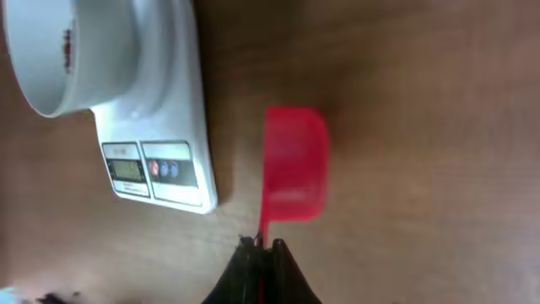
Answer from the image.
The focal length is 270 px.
### What's the camera depth reading for the point at x=357, y=199?
A. 17.7 centimeters
B. 27.4 centimeters
C. 11.4 centimeters
A. 17.7 centimeters

### What is the true 3D distance from the point at x=357, y=199 to the point at x=477, y=181?
A. 4.4 centimeters
B. 3.0 centimeters
C. 6.5 centimeters
D. 2.0 centimeters
C. 6.5 centimeters

### Need depth of the point at x=17, y=216 from the camera.
A. 11.8 centimeters
B. 54.9 centimeters
C. 5.5 centimeters
D. 25.5 centimeters
B. 54.9 centimeters

### Depth of the point at x=126, y=189 from the viewer?
A. 110.1 centimeters
B. 15.1 centimeters
C. 29.2 centimeters
D. 56.7 centimeters
C. 29.2 centimeters

